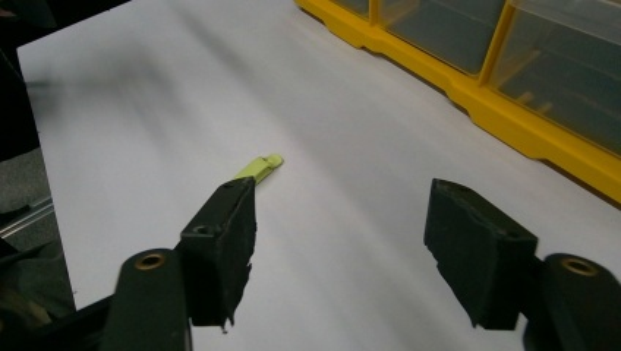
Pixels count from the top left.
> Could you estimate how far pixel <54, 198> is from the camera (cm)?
27.2 cm
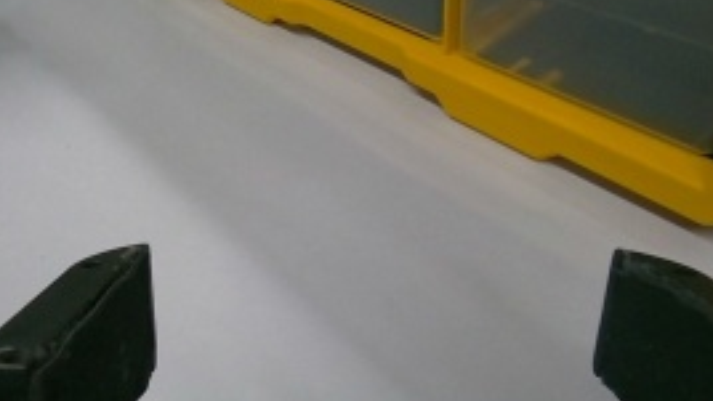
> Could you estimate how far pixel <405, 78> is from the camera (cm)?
30.2 cm
